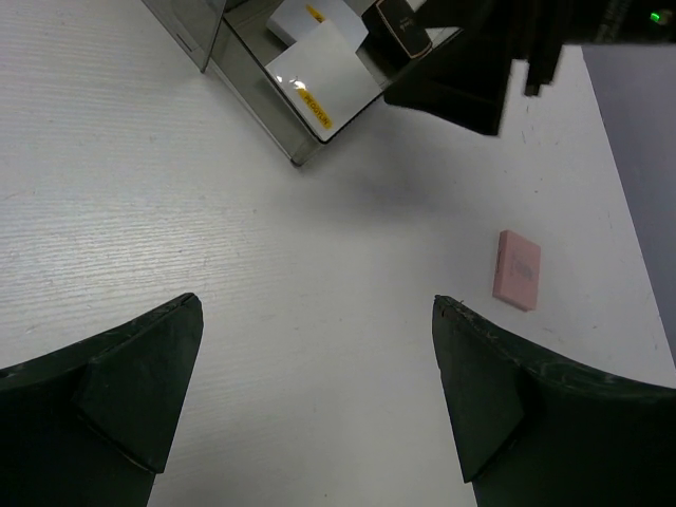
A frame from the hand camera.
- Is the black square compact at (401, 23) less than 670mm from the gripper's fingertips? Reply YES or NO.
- YES
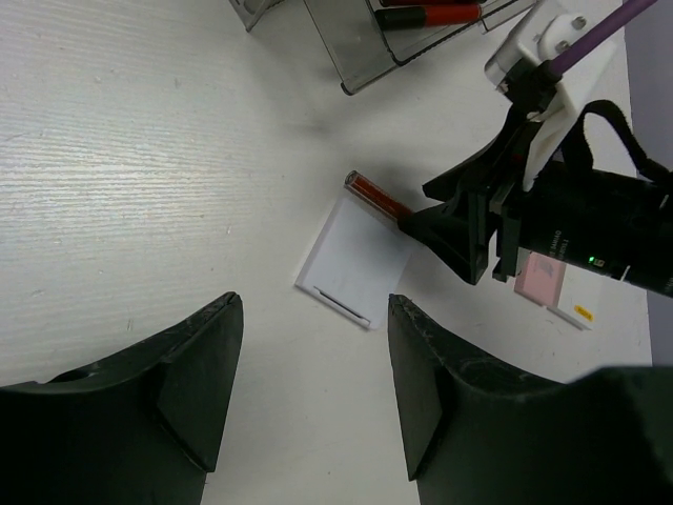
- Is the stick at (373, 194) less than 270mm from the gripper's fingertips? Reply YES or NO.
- YES
